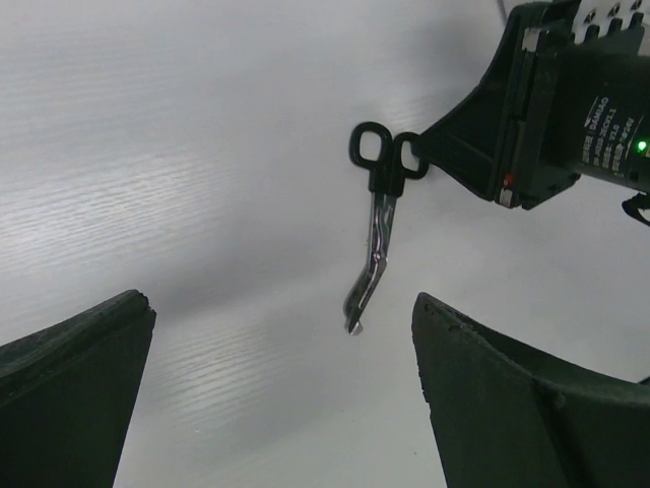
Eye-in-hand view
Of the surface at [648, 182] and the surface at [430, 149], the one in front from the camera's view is the surface at [648, 182].
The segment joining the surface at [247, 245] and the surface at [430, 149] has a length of fourteen centimetres.
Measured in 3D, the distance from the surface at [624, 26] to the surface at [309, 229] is nineteen centimetres.
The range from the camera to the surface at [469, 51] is thirty-four centimetres.
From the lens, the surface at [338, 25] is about thirty centimetres away.
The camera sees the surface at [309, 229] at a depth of twenty-nine centimetres.
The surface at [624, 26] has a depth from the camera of twenty-two centimetres.
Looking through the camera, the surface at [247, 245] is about twenty-seven centimetres away.
